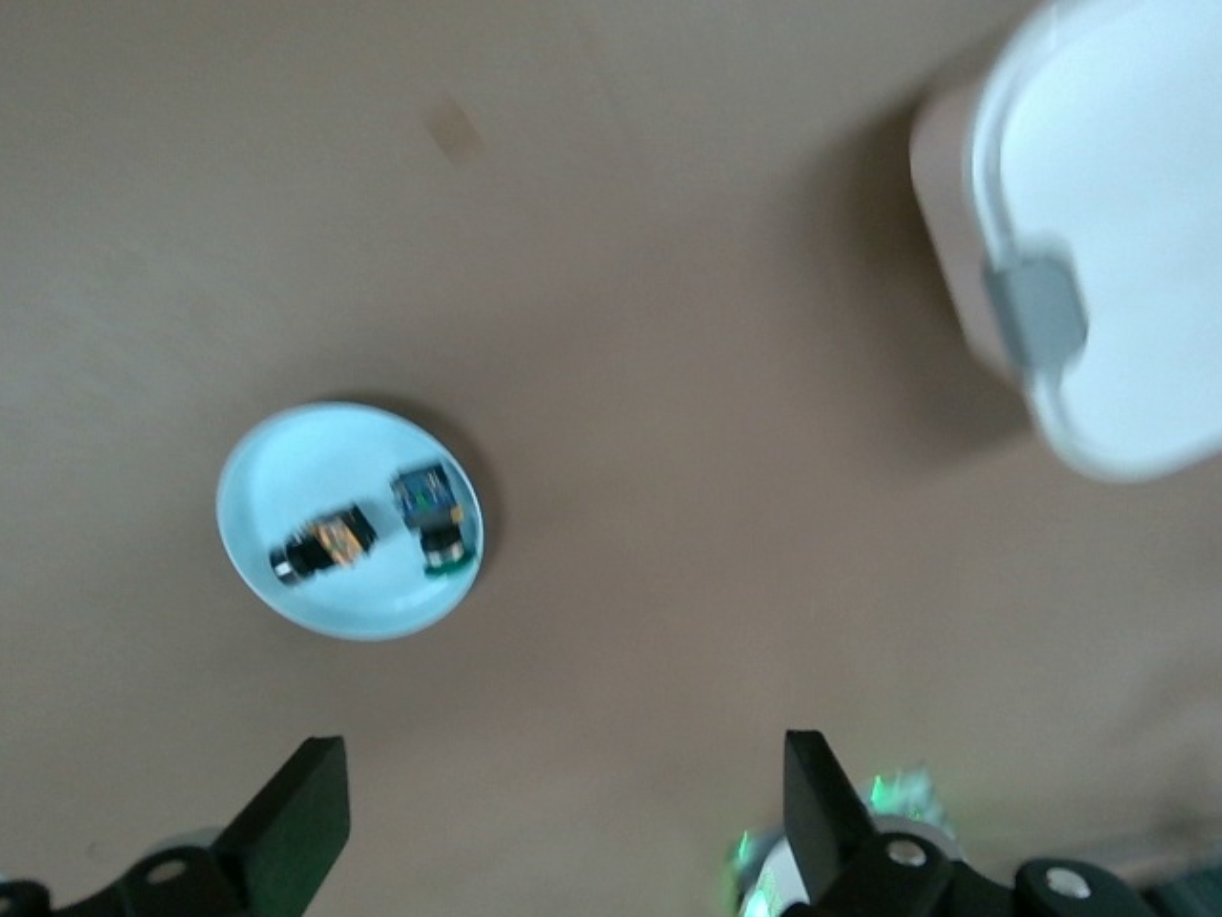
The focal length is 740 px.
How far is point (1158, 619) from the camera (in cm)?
61.2
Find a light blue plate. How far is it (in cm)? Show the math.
Location: (316, 459)
Edge pixels: (218, 521), (482, 521)
Size in pixels = 482 - 218 = 264 px
True size: about 18.6 cm
Depth = focal length * true size / size in pixels = 740 * 18.6 / 264 = 52.1 cm
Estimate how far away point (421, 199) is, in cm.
45.9
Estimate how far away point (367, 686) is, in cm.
60.0
